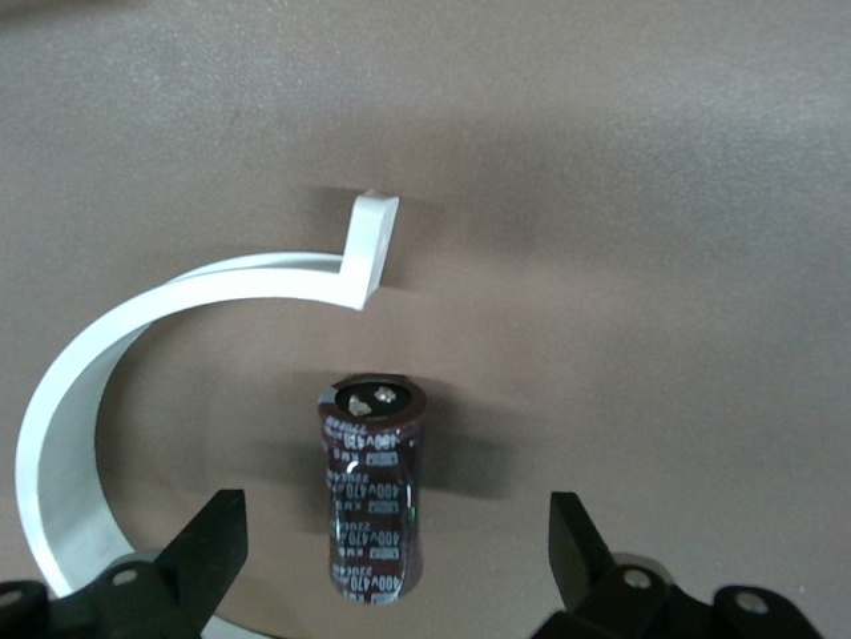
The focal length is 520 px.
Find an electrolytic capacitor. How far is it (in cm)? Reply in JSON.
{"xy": [372, 489], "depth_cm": 13.6}
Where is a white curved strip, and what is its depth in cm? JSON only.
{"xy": [119, 346], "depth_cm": 13.8}
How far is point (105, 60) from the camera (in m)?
0.12
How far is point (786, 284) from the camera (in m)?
0.14
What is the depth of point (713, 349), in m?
0.15
